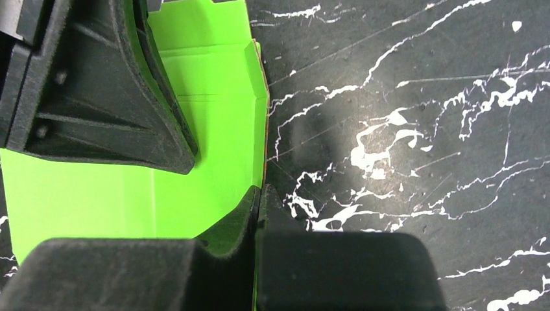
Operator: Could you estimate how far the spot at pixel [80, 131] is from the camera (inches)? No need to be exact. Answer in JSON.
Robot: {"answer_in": 5}
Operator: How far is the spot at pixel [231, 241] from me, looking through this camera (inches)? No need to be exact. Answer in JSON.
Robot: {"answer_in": 3}
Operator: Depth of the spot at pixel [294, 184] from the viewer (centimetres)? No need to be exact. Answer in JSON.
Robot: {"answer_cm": 18}
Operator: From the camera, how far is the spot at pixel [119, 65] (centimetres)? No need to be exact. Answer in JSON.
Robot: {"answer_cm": 11}
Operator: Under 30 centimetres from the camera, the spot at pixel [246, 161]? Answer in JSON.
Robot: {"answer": true}
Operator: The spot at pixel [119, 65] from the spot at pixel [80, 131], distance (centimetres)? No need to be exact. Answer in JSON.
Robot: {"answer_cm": 4}
